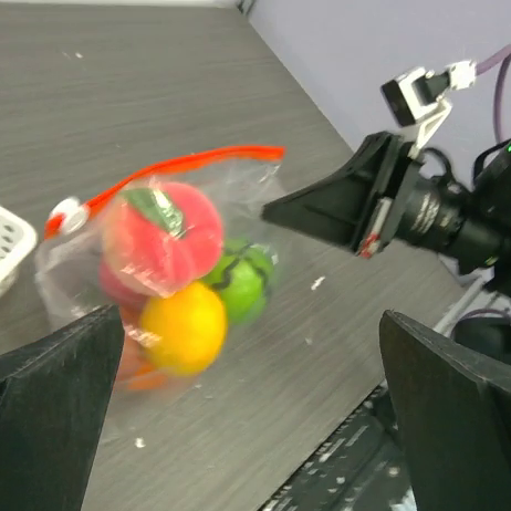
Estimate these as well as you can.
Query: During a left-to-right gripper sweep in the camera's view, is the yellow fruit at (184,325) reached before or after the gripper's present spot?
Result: before
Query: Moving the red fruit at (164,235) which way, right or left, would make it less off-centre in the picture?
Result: right
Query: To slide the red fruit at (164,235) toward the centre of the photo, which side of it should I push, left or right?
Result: left
